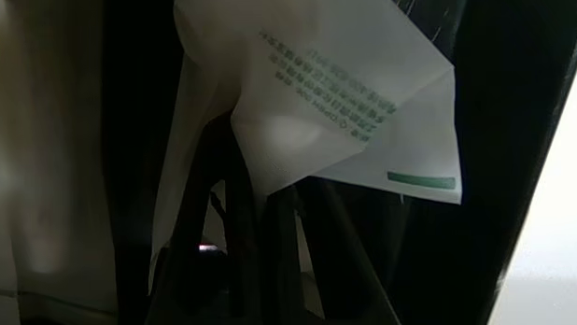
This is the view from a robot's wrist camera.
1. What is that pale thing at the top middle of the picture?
It looks like a creased white wrapper or packet with green printing on it.
2. Is the point at <525, 98> nearer the camera than the white sachet at <323, 89> is? Reply YES or NO.
NO.
3. Is the point at <269, 20> nearer than 15 cm to the camera or not? Reply YES or NO.
YES.
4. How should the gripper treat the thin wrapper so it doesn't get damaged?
Hold it gently and move it slowly, because thin, creased material like this could tear.
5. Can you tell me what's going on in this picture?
In a dim close-up, dark gripper-like fingers are at a creased white wrapper with green printing, with dark surfaces around it and a bright area at the right edge.
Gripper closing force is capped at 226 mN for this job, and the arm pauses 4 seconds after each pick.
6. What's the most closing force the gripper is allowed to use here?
The closing force is capped at 226 mN.
